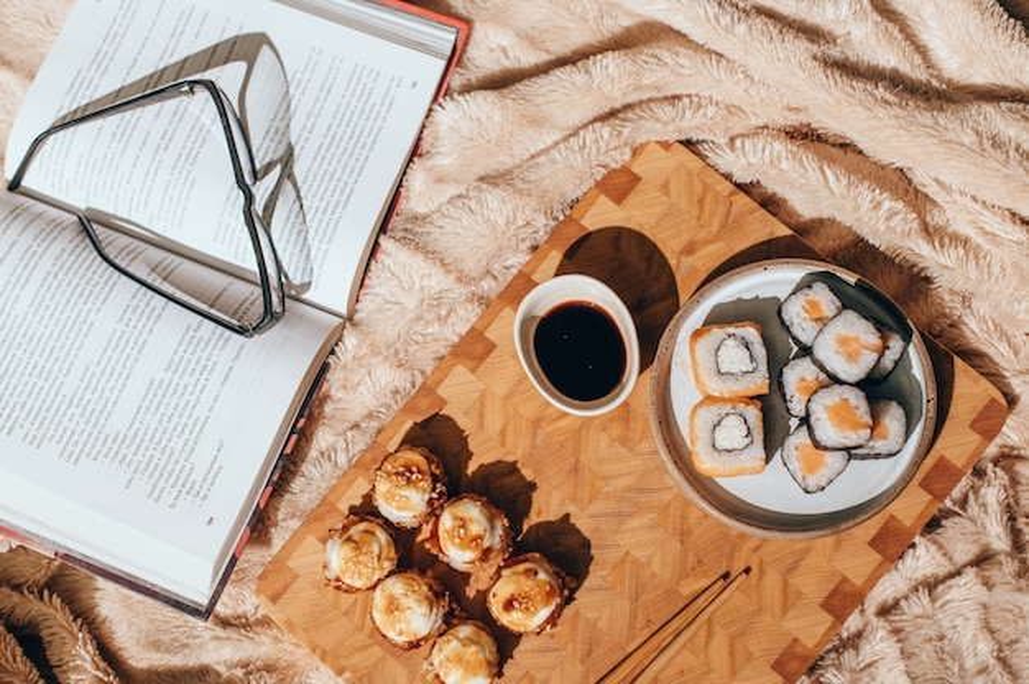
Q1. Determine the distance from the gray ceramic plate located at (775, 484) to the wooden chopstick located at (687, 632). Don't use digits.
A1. Ten centimetres

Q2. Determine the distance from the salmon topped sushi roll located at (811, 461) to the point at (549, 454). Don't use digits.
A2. Fifteen centimetres

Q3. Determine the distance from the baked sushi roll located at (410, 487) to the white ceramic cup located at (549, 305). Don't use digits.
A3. Thirteen centimetres

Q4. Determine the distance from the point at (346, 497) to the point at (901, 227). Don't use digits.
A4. Thirty-seven centimetres

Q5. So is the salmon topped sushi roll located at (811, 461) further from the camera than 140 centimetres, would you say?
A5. No

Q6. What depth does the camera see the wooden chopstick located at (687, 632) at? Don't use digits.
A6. Sixty-four centimetres

